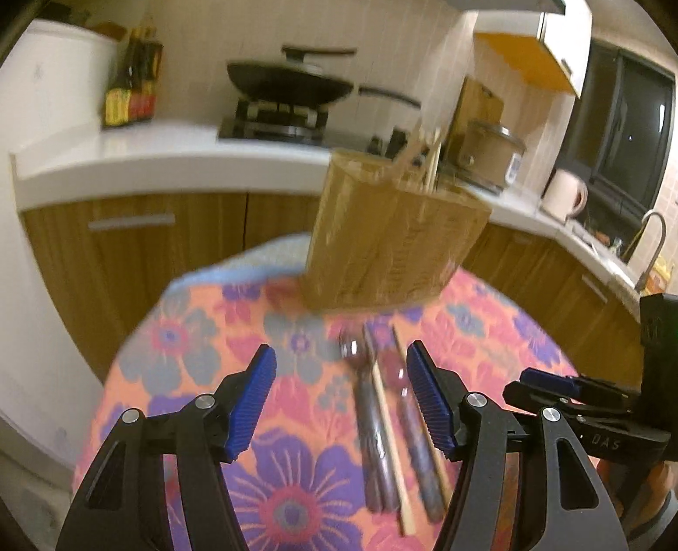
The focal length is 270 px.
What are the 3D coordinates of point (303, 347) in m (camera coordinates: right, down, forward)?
(-0.032, 0.063, 0.231)

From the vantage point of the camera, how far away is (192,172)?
0.933ft

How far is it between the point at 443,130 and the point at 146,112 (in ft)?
3.78

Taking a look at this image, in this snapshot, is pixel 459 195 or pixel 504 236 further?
pixel 504 236

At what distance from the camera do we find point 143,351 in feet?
0.56

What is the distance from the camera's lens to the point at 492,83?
0.92 meters

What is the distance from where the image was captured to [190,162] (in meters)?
0.28

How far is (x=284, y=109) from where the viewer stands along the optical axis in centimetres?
53.0

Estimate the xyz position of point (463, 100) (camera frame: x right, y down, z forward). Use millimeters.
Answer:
(555, -789, 929)

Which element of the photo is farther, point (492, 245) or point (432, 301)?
point (492, 245)

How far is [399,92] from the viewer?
85.8 cm

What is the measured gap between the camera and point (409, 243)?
24.3cm

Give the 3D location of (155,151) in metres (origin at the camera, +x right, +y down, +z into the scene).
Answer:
(-0.237, -0.162, 0.261)

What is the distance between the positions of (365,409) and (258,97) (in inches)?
23.86

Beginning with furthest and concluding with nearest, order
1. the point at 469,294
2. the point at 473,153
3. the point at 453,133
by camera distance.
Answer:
1. the point at 453,133
2. the point at 473,153
3. the point at 469,294

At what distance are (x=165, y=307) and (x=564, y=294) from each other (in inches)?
45.86

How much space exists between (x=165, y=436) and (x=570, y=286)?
115.2cm

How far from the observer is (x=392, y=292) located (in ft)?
0.94

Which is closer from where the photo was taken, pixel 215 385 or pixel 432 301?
pixel 215 385

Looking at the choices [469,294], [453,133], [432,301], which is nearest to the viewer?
[432,301]

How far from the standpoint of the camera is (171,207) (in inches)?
12.18

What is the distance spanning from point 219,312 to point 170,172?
19.5 centimetres

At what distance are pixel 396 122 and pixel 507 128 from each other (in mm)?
761
